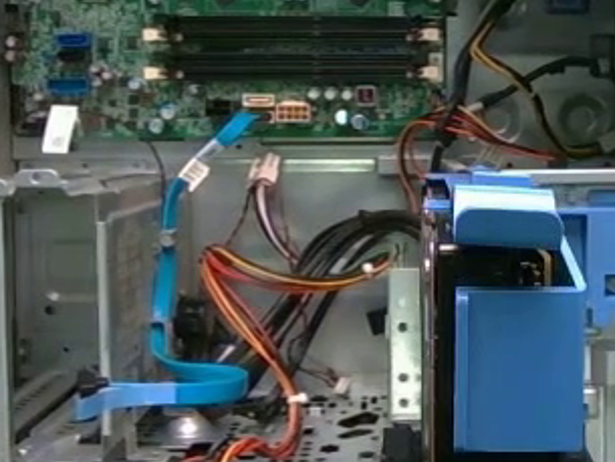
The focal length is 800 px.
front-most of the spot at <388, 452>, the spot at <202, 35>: the spot at <388, 452>
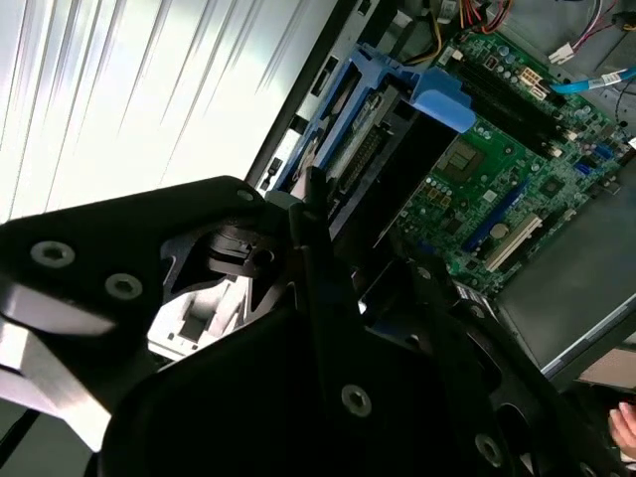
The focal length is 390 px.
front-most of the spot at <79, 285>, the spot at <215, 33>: the spot at <79, 285>
